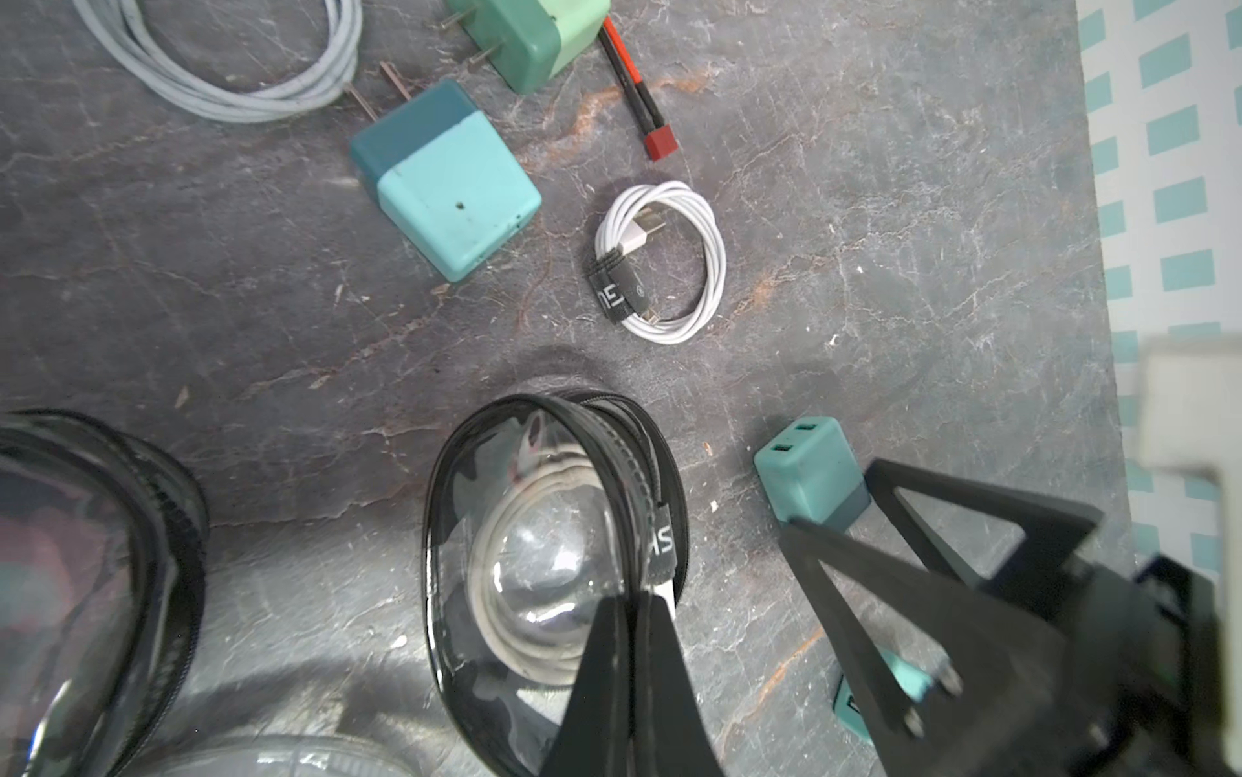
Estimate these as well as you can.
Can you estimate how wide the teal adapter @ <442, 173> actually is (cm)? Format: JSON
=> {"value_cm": 4.3}
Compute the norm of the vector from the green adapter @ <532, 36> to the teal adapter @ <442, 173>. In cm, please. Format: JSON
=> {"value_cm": 5.9}
